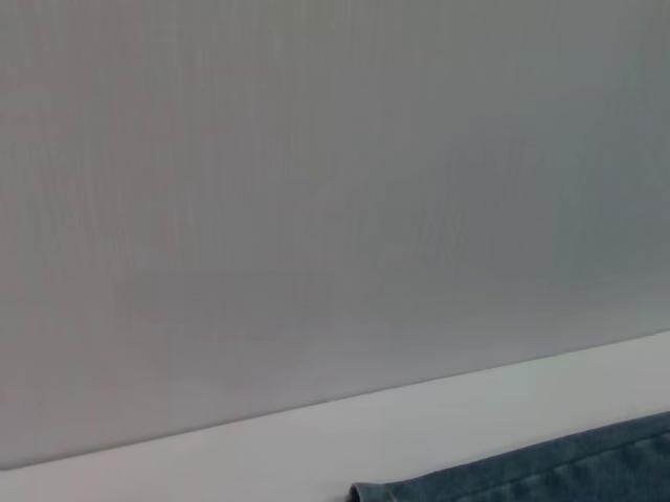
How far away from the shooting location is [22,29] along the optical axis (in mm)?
201

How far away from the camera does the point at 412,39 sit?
24.6 cm

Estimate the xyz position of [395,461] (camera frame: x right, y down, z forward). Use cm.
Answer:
(3.5, 11.0, 33.8)

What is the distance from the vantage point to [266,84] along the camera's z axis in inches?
9.39

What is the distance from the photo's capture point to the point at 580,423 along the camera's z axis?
1.206 feet

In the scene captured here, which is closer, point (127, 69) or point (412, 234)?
point (127, 69)

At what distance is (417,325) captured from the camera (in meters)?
0.352

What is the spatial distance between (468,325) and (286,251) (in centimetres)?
13.3

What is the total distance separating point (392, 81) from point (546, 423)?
0.732 feet

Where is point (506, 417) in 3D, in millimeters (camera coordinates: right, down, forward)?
(102, 94, 368)

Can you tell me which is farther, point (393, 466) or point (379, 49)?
point (393, 466)

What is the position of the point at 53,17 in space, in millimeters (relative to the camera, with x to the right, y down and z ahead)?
(-86, -75, 202)

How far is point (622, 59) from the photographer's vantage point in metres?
0.283

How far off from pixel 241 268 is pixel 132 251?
48 mm

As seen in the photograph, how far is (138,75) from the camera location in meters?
0.222

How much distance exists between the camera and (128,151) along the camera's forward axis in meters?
0.237

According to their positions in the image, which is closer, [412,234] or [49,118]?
[49,118]

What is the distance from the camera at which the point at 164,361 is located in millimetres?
308

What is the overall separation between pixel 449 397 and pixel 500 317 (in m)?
0.057

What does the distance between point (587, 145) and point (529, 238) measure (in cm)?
5.6
